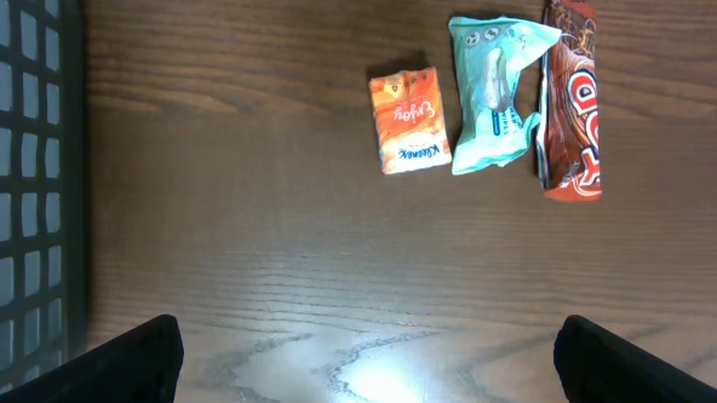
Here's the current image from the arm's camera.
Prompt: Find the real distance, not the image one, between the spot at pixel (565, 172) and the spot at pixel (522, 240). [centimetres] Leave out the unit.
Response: 6.7

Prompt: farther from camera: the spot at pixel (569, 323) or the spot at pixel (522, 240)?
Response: spot at pixel (522, 240)

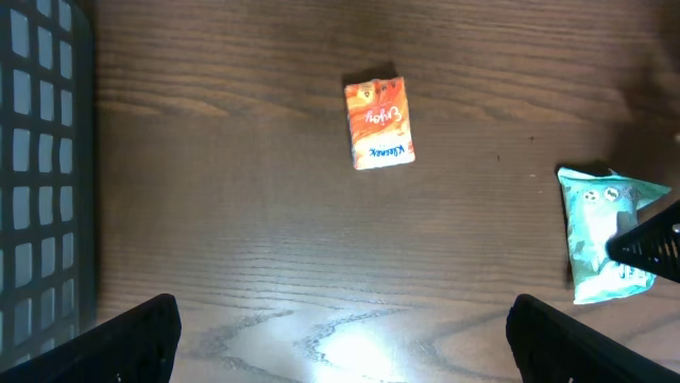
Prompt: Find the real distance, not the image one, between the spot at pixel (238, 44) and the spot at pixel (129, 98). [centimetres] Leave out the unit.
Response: 11.2

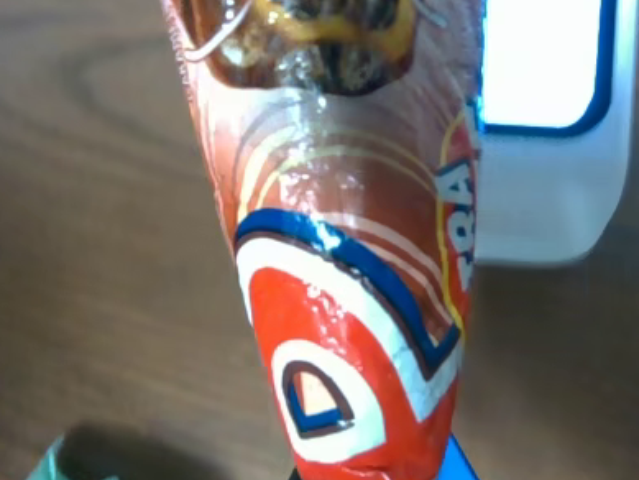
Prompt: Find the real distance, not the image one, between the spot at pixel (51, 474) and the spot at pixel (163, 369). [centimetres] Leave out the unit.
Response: 5.2

